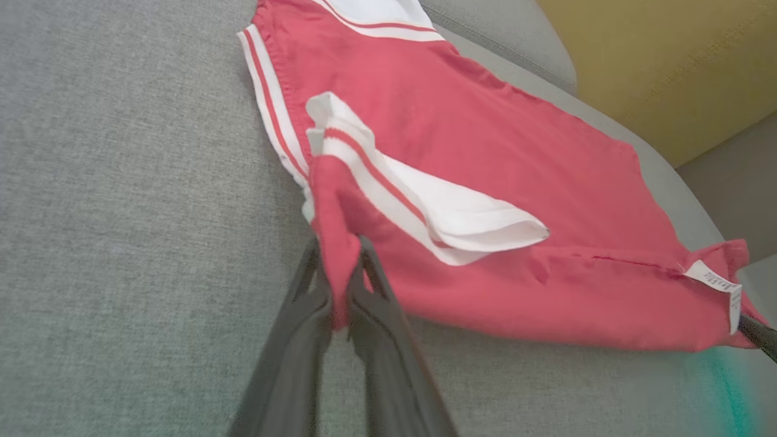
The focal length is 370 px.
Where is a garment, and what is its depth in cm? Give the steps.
Position in the image: (443, 165)
Edges: (246, 60), (635, 349)
Apparent size = sqrt((635 - 246)**2 + (349 - 60)**2) = 485 px
Physical size ~ 28.6 cm
Depth = focal length * physical size / apparent size = 370 * 28.6 / 485 = 21.8 cm
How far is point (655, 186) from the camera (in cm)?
43.8
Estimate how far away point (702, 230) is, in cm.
45.4
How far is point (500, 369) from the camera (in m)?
0.183
